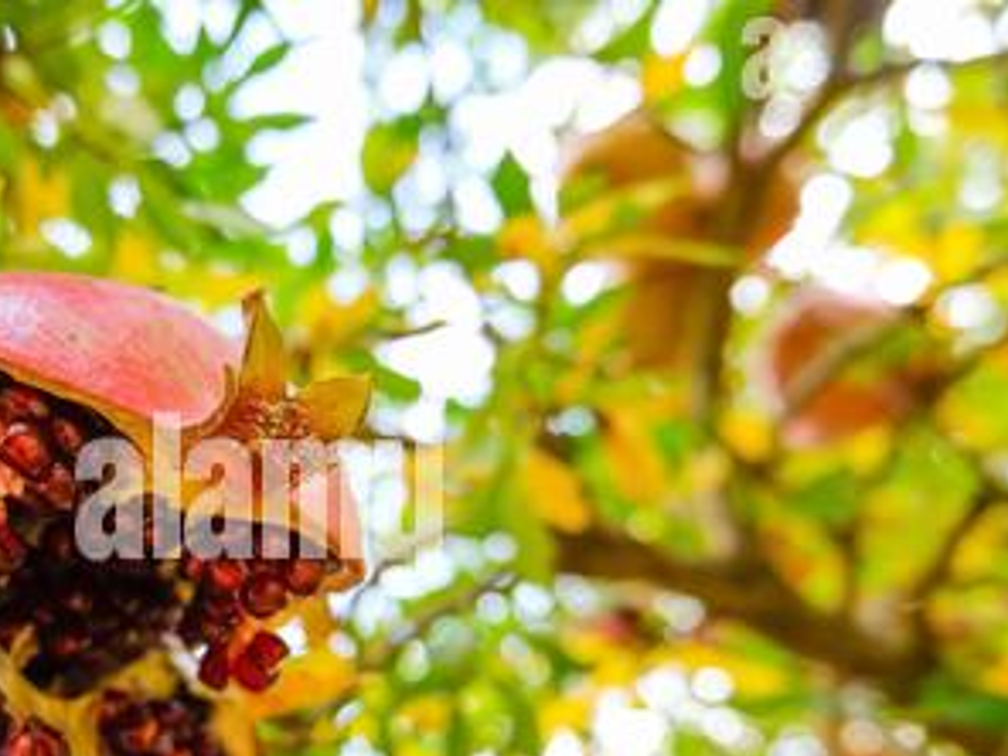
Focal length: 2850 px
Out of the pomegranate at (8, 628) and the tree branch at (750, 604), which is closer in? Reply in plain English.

the pomegranate

